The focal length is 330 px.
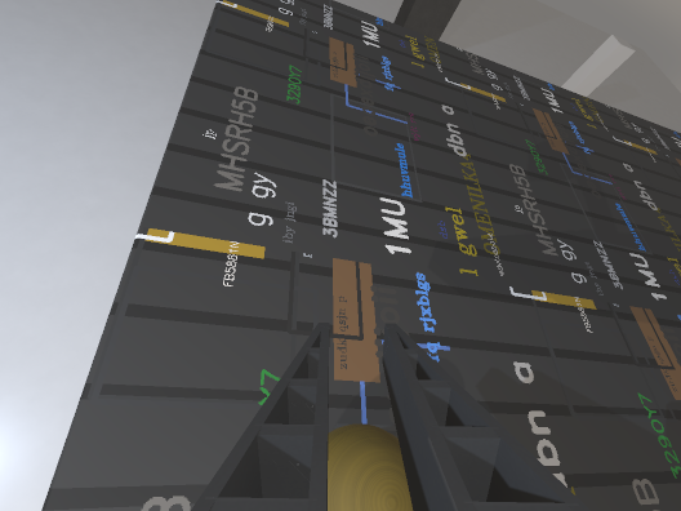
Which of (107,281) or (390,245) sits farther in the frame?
(107,281)

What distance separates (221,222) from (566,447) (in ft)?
1.075

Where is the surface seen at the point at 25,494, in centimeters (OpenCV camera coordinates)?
(-63.7, 48.3, 61.3)

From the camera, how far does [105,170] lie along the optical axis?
1.031 meters

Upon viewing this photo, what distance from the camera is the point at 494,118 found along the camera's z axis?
0.506 meters

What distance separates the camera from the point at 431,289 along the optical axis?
0.296 meters

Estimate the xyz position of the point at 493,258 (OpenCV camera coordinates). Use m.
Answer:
(0.157, 0.004, 0.346)

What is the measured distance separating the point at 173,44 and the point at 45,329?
131.2 centimetres

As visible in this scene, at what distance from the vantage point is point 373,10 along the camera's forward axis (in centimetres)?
233.0

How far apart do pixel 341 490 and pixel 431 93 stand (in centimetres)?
49.1

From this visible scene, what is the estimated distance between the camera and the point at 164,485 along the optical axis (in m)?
0.165

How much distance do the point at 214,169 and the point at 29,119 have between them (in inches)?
48.36

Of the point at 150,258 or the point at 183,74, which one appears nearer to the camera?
the point at 150,258

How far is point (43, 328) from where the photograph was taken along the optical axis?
763 millimetres

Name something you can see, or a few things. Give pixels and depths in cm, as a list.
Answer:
- ball (368, 503): 13.8 cm

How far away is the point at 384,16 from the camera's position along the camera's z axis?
2.351m

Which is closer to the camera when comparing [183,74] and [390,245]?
[390,245]

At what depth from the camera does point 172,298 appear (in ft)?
0.703
